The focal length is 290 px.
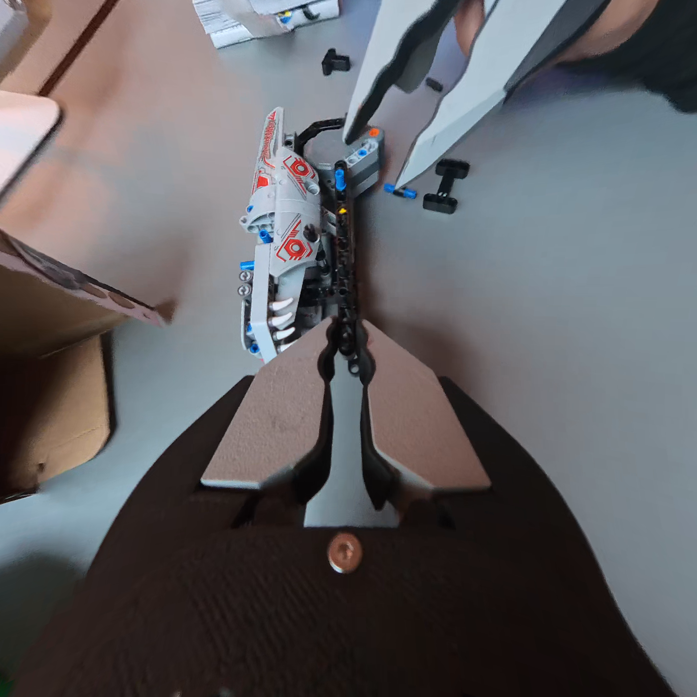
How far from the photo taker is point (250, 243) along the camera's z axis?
0.721 feet

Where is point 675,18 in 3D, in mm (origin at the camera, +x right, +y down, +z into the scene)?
(190, -192, 170)

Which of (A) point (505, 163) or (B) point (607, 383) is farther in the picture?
(A) point (505, 163)

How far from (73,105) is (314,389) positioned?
425 mm

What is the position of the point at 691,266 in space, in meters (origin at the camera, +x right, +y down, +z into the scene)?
(0.205, -0.049, 0.175)

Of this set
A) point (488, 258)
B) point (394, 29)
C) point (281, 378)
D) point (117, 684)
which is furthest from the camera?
point (488, 258)

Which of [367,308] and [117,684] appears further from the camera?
[367,308]

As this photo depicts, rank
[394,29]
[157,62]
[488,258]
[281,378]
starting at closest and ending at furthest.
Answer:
[281,378], [394,29], [488,258], [157,62]

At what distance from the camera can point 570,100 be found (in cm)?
22.1

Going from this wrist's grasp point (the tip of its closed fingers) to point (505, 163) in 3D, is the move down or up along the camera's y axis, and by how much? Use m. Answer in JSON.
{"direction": "up", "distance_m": 0.119}

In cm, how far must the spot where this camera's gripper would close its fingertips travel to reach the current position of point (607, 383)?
14.9

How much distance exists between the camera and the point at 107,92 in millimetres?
295

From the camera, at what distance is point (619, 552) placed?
5.52 inches

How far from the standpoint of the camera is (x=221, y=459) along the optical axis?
0.07 meters

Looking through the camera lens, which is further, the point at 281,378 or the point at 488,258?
the point at 488,258

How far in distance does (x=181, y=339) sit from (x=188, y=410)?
50 mm

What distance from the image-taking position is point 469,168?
8.46 inches

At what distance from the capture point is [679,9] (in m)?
0.17

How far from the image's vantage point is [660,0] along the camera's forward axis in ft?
0.54

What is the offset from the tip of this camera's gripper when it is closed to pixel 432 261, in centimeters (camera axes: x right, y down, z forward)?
(5.7, -4.3, 4.5)

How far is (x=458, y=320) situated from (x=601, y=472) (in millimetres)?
107

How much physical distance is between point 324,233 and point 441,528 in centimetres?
14.8

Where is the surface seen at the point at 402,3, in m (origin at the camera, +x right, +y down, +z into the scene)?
(0.027, -0.171, 0.145)

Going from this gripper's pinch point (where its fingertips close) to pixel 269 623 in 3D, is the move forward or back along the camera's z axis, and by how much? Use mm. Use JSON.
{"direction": "back", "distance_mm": 110}

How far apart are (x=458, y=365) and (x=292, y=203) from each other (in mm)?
130

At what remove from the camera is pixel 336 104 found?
0.25 metres

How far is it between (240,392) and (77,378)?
0.19 meters
